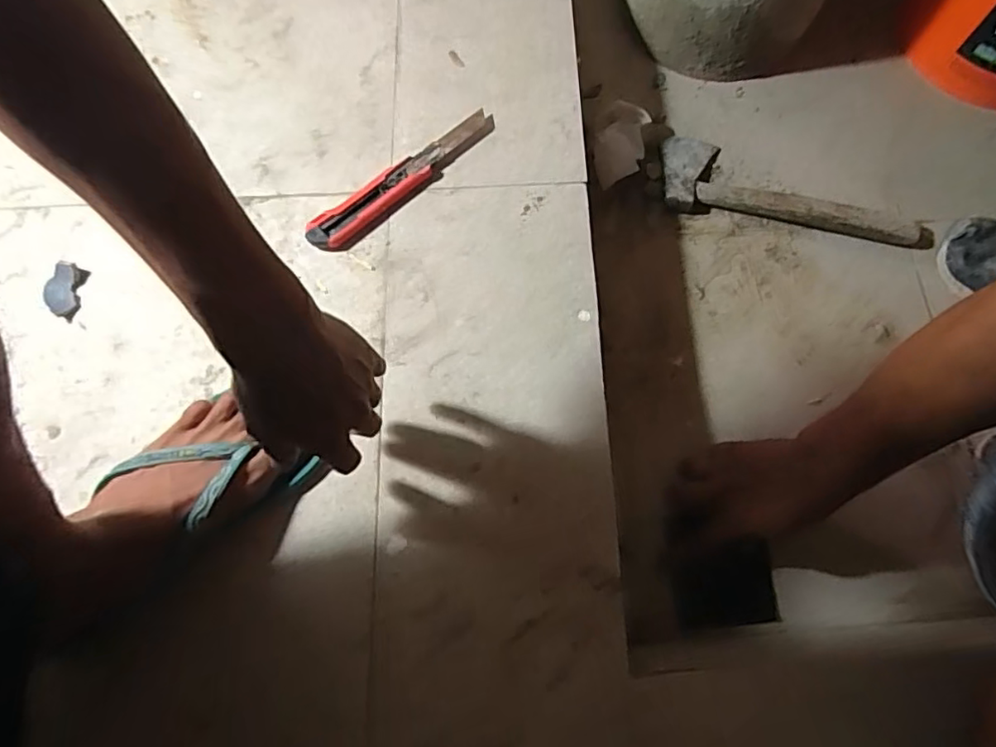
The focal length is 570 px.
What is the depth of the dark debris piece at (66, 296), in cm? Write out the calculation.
Edge pixels: (79, 266), (53, 315)
Physical size across the line of sight ≈ 5.0 cm
Size in the image = sqrt((79 - 53)^2 + (315 - 266)^2) = 55 px
Depth = focal length * physical size / size in the image = 570 * 5.0 / 55 = 51.8 cm
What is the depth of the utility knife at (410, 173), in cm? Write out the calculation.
Edge pixels: (312, 246), (494, 123)
Physical size across the line of sight ≈ 21.7 cm
Size in the image = sqrt((494 - 312)^2 + (246 - 123)^2) = 220 px
Depth = focal length * physical size / size in the image = 570 * 21.7 / 220 = 56.2 cm
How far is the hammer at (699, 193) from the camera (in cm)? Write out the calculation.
Edge pixels: (661, 178), (933, 233)
Physical size across the line of sight ≈ 34.2 cm
Size in the image = sqrt((933 - 661)^2 + (233 - 178)^2) = 278 px
Depth = focal length * physical size / size in the image = 570 * 34.2 / 278 = 70.1 cm
